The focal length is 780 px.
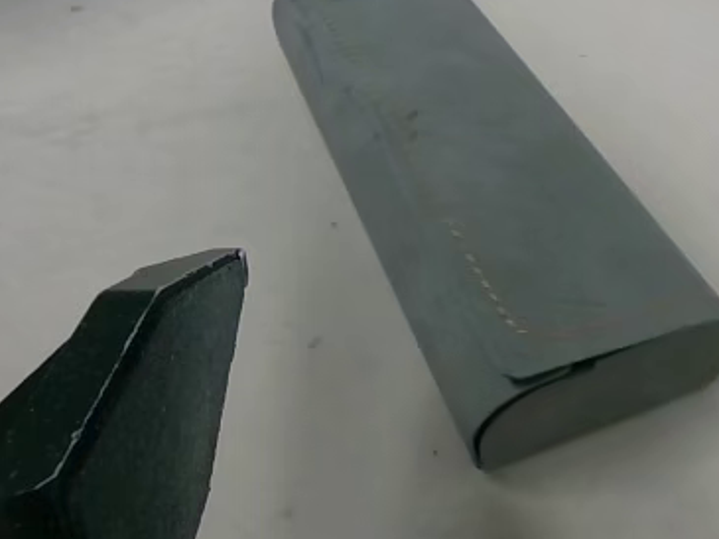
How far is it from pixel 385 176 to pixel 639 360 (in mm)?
63

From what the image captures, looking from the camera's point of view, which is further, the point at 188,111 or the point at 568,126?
the point at 188,111

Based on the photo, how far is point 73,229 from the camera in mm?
195

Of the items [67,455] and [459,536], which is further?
[459,536]

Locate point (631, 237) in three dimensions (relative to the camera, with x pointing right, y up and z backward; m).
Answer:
(0.053, 0.006, -0.148)

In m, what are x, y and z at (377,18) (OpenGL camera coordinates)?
(0.005, 0.065, -0.195)

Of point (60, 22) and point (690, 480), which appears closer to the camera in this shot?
point (690, 480)

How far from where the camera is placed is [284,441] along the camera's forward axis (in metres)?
0.157

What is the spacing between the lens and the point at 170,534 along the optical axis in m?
0.079

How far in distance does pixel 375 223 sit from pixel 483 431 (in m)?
0.052

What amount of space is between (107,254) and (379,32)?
0.280ft

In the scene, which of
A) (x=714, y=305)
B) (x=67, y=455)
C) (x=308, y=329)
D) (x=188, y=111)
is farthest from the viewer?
(x=188, y=111)

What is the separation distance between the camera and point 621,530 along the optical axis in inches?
5.66

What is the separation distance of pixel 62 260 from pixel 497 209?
4.12 inches

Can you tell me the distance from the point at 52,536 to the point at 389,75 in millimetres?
139

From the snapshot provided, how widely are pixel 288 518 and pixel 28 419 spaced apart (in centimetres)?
9.0

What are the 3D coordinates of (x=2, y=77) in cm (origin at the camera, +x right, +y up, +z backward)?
(-10.5, 5.7, -23.0)

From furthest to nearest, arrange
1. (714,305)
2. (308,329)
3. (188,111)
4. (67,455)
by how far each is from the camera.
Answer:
(188,111) → (308,329) → (714,305) → (67,455)

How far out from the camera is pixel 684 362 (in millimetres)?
144

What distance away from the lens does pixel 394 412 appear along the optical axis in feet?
0.528

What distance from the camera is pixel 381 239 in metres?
0.163

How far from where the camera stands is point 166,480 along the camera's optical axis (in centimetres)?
7.8

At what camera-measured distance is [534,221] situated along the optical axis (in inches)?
5.95
